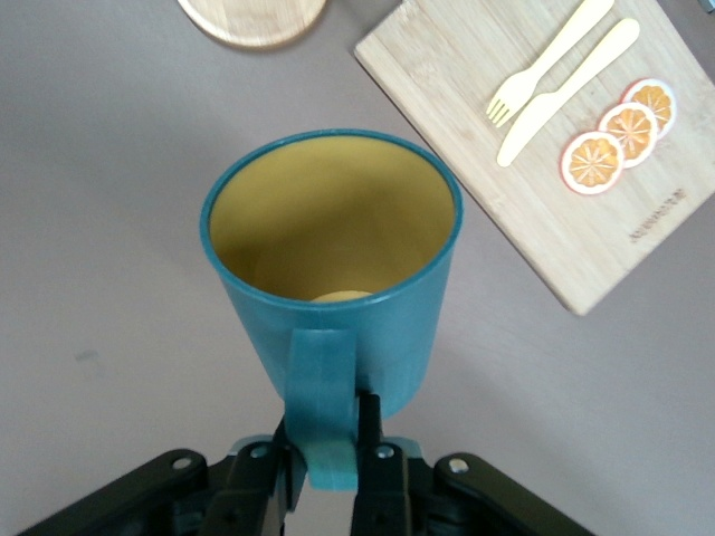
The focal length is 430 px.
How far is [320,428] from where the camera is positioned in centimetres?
11.4

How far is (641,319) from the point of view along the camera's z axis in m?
0.448

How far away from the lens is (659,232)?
42.4cm

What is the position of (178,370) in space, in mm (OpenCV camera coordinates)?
(-169, 90, 399)

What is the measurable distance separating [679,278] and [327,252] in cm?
43.0

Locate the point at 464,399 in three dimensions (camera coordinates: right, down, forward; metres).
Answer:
(0.104, 0.128, 0.437)

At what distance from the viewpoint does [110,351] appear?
0.389 meters

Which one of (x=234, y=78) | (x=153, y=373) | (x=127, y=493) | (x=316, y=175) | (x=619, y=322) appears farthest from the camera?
(x=619, y=322)

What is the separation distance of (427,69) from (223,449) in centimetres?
39.7

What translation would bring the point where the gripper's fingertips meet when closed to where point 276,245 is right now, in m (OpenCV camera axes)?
(-0.024, -0.073, 0.011)

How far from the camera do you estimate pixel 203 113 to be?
1.223 feet

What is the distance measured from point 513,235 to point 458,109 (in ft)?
0.410

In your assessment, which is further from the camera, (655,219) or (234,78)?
(655,219)

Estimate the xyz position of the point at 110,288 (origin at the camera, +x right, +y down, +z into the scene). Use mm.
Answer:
(-223, 14, 382)

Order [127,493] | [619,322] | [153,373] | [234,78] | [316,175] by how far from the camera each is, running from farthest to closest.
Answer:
1. [619,322]
2. [153,373]
3. [234,78]
4. [316,175]
5. [127,493]

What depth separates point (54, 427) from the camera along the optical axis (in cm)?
39.1

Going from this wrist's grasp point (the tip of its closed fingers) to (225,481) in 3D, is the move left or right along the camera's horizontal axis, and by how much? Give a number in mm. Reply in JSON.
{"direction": "left", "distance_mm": 24}

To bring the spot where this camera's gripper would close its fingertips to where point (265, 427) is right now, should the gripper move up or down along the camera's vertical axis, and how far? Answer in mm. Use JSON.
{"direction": "down", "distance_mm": 87}

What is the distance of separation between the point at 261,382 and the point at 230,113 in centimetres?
24.6

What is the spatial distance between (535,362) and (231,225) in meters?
0.383

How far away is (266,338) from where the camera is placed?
0.433 feet

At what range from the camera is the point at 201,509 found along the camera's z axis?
107 millimetres

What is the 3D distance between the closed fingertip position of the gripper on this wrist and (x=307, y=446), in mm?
47

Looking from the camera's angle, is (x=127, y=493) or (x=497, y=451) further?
(x=497, y=451)

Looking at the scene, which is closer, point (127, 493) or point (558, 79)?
point (127, 493)

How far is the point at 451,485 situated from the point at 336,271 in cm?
11.7

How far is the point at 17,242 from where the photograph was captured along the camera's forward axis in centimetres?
36.8
